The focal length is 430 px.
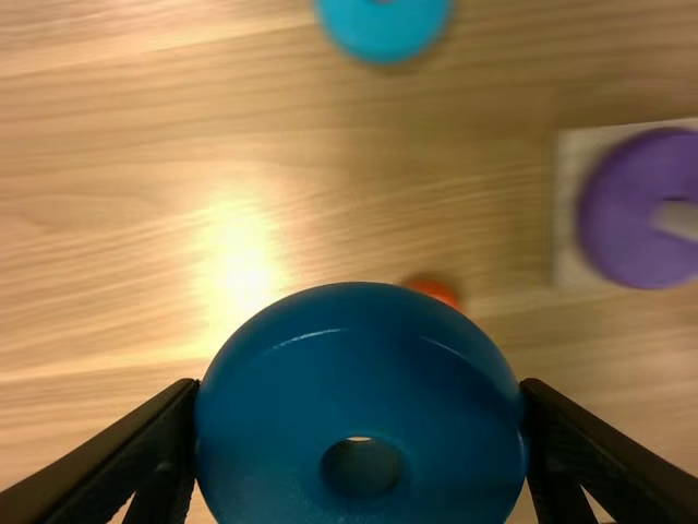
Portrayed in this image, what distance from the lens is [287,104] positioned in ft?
0.699

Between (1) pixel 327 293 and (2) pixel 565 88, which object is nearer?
(1) pixel 327 293

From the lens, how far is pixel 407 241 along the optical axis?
0.236 meters

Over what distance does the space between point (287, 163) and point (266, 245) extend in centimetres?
4.6

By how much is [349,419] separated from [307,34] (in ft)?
0.618

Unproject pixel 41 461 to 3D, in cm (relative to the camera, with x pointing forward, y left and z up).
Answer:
(27.1, 19.9, -12.9)

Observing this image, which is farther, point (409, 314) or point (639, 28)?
point (639, 28)

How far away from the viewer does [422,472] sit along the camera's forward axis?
7.9 cm

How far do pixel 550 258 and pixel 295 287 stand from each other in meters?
0.146

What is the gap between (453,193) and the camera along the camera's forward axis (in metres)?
0.229

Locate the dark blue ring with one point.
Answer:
[360,405]

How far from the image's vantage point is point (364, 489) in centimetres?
8.4

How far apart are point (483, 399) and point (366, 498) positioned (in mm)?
31

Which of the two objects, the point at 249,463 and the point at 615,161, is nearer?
the point at 249,463

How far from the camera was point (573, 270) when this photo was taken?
0.222 meters

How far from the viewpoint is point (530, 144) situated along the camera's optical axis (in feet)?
0.731

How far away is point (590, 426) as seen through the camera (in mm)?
67

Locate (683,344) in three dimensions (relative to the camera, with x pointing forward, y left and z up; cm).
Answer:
(26.2, -20.5, -5.2)
